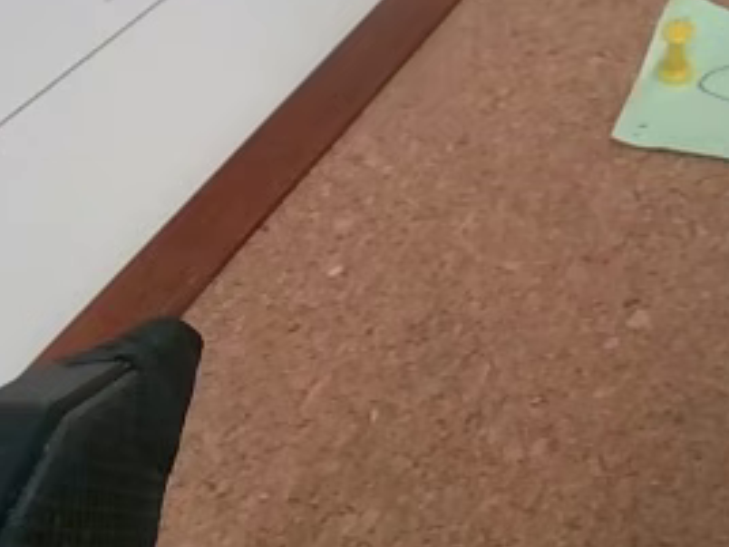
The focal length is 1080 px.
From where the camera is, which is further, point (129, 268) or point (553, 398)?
point (129, 268)

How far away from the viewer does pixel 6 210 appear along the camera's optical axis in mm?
251

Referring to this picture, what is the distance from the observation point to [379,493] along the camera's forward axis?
166mm

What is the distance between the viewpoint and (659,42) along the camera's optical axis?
230 millimetres

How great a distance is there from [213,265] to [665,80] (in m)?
0.100

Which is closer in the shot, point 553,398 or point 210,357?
point 553,398

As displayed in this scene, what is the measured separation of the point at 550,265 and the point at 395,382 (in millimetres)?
36

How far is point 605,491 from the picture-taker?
0.515ft

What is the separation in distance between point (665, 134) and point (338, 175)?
0.216 ft

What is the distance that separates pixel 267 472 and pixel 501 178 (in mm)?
75

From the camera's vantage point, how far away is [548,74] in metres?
0.230

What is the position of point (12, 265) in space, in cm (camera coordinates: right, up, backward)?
(-7.5, 0.2, -23.7)

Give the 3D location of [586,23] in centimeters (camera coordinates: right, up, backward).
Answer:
(5.1, 5.7, -24.1)

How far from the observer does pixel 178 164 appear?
0.251 meters

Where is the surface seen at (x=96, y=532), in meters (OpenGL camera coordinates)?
(-0.019, -0.019, -0.078)

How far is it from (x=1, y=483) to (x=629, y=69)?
0.185 metres

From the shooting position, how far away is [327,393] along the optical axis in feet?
0.595

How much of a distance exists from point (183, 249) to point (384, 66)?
0.211ft

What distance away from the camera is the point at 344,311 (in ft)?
0.635

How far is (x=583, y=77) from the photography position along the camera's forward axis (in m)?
0.227
